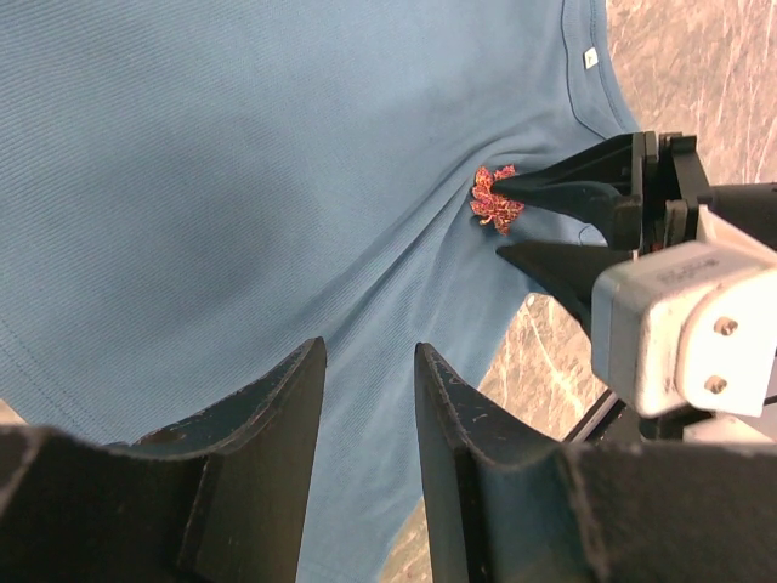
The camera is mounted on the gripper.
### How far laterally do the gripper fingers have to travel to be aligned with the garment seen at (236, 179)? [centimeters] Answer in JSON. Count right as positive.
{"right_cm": -6.4}

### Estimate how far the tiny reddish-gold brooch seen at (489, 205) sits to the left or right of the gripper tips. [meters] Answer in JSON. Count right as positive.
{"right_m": 0.068}

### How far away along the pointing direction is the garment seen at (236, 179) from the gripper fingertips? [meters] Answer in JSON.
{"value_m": 0.096}

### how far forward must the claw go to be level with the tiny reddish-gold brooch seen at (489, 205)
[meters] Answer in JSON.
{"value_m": 0.152}

